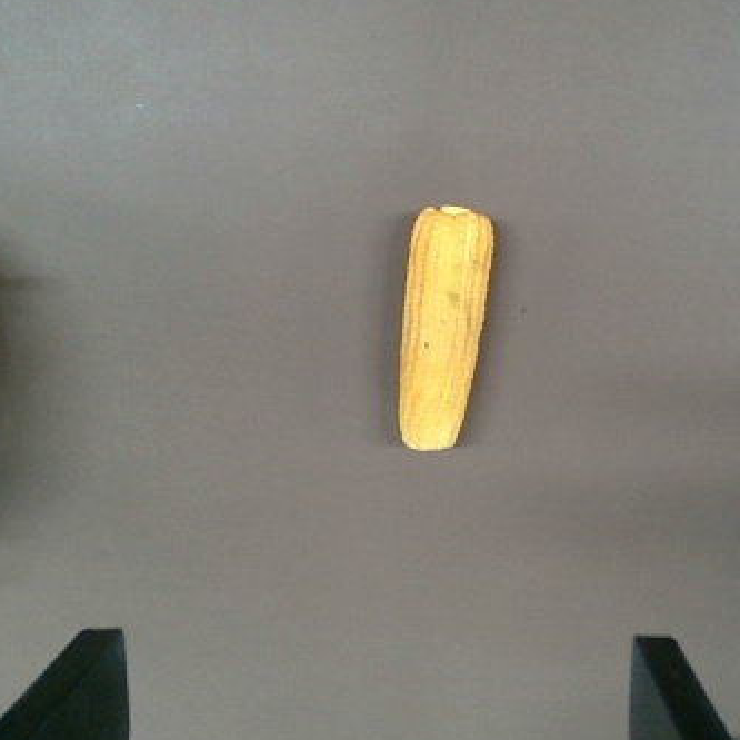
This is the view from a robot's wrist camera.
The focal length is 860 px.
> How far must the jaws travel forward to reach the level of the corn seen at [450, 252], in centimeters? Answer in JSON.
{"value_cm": 36.8}
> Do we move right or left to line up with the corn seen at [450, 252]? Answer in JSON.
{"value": "right"}
